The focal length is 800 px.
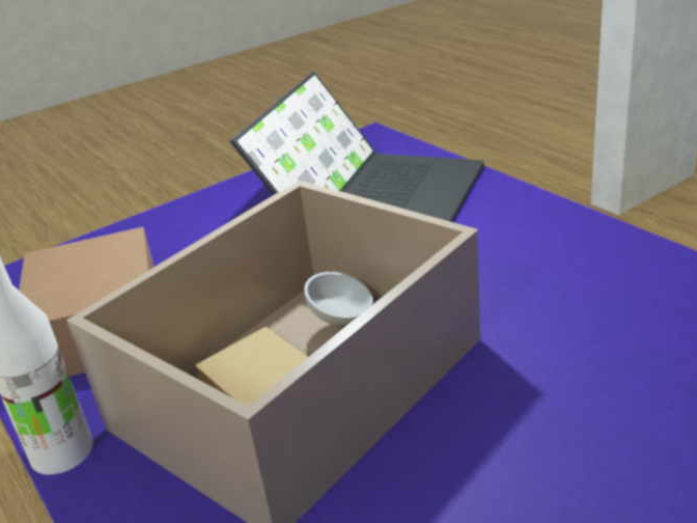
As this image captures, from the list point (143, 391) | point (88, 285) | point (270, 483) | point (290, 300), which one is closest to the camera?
point (270, 483)

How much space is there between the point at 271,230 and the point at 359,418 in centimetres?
34.3

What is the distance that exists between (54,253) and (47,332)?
35.8cm

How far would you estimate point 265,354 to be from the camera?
1054 millimetres

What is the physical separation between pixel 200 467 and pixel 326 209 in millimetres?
422

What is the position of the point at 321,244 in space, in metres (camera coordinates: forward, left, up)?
(1.178, 0.041, 0.025)

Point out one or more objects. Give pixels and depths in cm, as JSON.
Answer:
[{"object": "bowl", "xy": [337, 298], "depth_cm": 112.6}, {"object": "laptop", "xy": [345, 158], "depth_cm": 151.2}, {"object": "bottle", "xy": [27, 366], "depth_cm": 86.4}]

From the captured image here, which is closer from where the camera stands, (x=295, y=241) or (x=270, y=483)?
(x=270, y=483)

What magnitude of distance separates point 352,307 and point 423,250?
0.141m

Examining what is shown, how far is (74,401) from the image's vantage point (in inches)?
36.73

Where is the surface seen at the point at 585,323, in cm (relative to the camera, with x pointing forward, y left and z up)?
(108.1, -31.9, -8.3)

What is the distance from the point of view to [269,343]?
1072mm

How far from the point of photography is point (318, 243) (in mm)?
1180

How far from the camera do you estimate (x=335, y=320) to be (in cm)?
105.4

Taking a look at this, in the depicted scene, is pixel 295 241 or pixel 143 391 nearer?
pixel 143 391

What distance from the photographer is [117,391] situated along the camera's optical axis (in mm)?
914

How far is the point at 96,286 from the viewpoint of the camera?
1109 millimetres

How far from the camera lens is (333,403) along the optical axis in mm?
840
